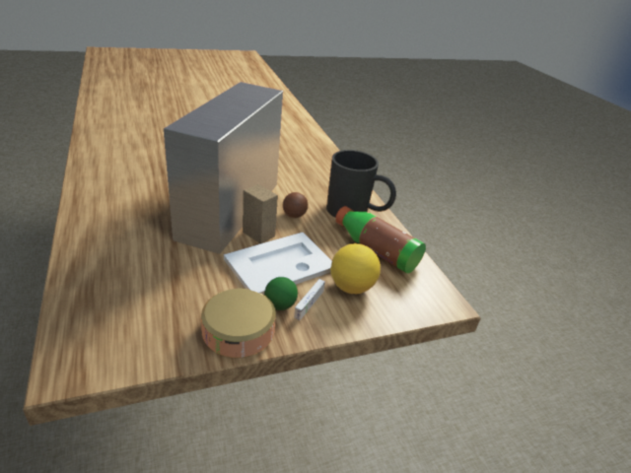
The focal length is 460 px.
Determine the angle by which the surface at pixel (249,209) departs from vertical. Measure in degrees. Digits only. 0
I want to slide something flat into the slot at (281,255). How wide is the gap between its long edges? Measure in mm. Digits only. 32
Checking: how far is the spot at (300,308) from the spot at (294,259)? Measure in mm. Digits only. 121
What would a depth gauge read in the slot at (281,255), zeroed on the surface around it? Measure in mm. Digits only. 8
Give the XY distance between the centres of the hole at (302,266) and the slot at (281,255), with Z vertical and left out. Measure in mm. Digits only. 38
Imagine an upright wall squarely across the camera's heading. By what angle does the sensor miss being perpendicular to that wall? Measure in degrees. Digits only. 55
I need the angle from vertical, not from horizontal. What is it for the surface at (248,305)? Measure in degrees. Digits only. 90
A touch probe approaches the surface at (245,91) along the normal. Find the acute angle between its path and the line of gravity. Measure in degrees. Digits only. 0
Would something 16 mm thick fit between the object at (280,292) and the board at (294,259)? No
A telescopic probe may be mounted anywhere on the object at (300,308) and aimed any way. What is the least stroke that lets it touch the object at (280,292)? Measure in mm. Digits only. 5
